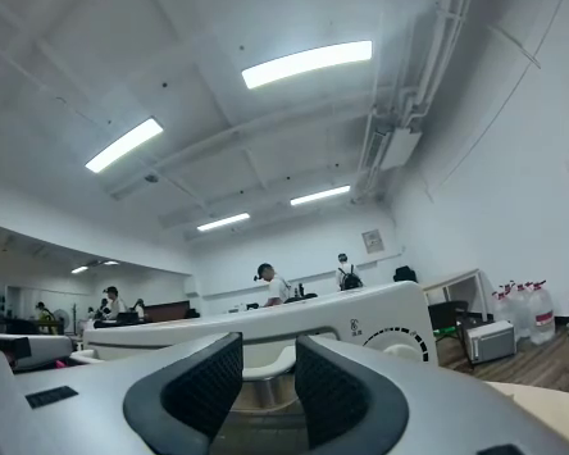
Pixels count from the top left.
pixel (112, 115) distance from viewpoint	191.1 centimetres
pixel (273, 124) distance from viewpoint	270.4 centimetres
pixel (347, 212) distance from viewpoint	483.0 centimetres
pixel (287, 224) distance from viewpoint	494.9 centimetres
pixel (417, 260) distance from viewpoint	377.7 centimetres
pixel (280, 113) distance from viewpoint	252.2 centimetres
